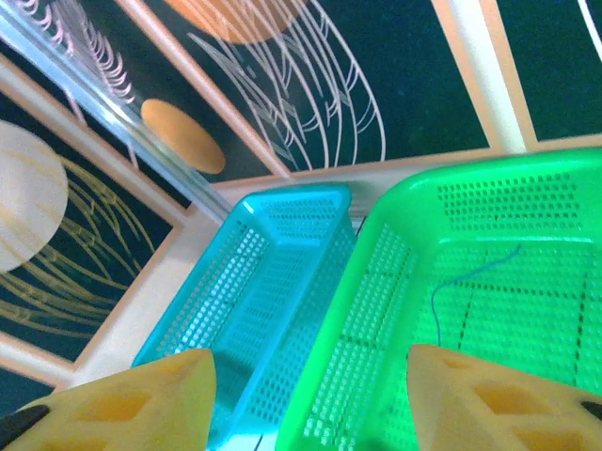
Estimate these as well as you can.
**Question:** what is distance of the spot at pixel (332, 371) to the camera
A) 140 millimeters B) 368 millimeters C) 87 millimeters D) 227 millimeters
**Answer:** B) 368 millimeters

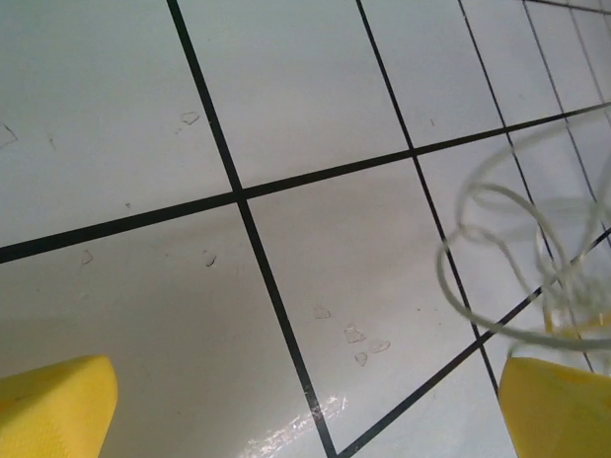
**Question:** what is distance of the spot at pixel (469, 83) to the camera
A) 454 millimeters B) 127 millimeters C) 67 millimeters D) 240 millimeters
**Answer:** D) 240 millimeters

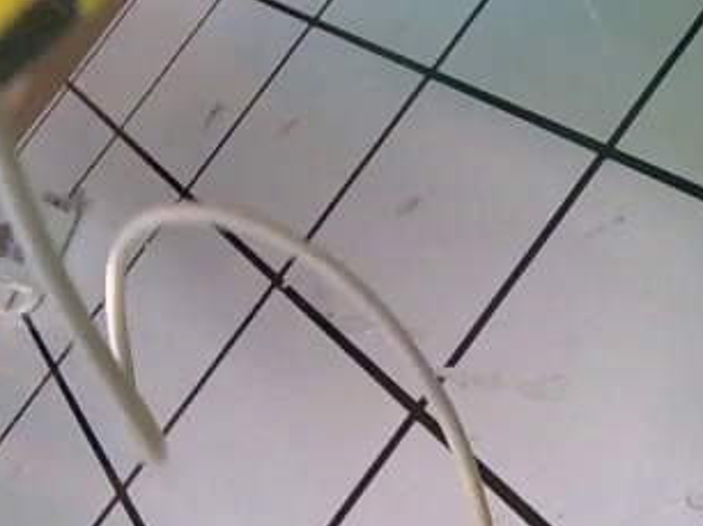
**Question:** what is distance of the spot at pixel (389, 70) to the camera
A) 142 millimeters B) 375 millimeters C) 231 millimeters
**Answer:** B) 375 millimeters

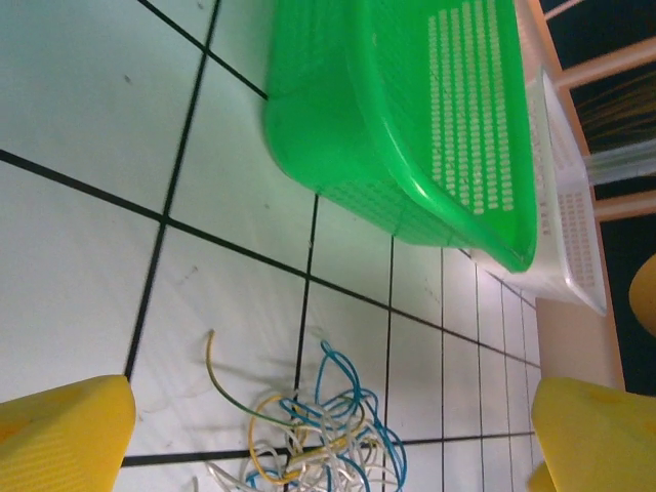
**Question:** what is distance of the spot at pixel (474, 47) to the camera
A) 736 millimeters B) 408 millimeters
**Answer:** B) 408 millimeters

